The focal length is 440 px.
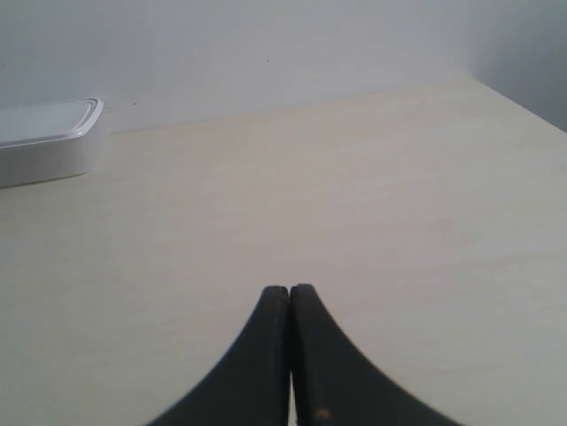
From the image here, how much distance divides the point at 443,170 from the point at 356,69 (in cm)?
26.5

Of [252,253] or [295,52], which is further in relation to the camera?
[295,52]

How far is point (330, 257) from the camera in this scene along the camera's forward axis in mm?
398

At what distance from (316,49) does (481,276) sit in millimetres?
434

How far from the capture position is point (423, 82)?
2.379 ft

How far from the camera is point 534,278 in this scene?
0.357 metres

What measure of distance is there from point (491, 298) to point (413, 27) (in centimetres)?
47.0

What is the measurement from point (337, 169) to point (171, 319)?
26.9cm

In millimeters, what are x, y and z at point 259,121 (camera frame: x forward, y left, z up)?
(677, 36, 115)

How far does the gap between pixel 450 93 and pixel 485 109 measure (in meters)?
0.076

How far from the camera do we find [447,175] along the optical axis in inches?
19.45

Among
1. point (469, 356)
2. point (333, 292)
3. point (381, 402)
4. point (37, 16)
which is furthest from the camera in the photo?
point (37, 16)

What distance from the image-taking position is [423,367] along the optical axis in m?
0.299

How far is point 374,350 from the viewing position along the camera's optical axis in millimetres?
313

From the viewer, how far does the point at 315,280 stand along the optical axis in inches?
14.77

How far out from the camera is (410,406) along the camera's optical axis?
0.211ft

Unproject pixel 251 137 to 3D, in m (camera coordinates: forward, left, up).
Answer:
(0.631, 0.045, 0.084)

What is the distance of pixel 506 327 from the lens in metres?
0.320

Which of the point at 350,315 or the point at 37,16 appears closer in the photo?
the point at 350,315

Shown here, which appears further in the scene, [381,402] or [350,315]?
[350,315]

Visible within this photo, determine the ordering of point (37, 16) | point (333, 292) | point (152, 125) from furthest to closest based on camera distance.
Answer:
point (152, 125) > point (37, 16) > point (333, 292)

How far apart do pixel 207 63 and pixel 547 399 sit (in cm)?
57.2

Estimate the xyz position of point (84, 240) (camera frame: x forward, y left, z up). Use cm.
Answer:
(46.1, 20.7, -4.7)
